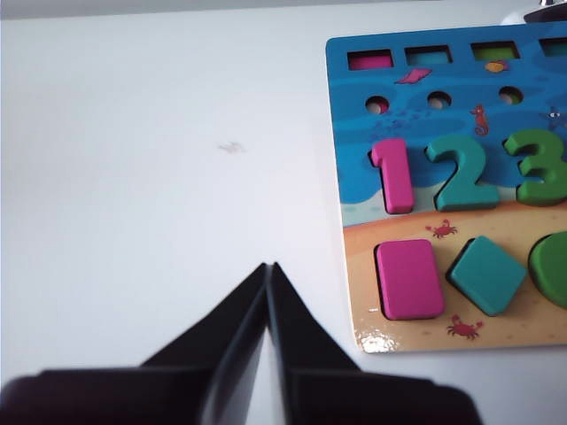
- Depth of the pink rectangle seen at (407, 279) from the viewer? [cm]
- Roughly 18 cm
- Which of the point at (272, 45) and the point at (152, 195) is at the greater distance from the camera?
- The point at (272, 45)
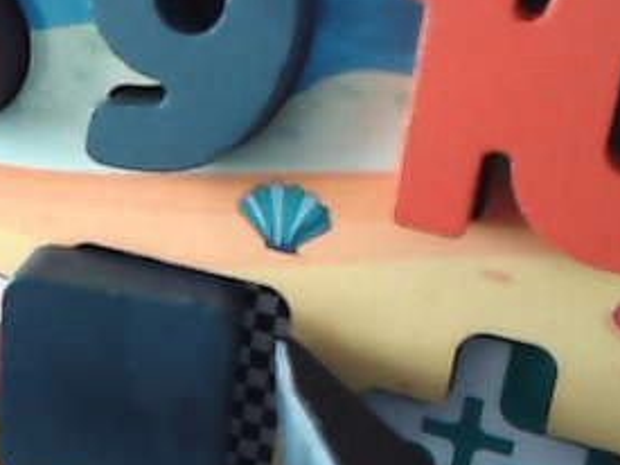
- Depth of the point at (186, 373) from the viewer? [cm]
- Roughly 14 cm
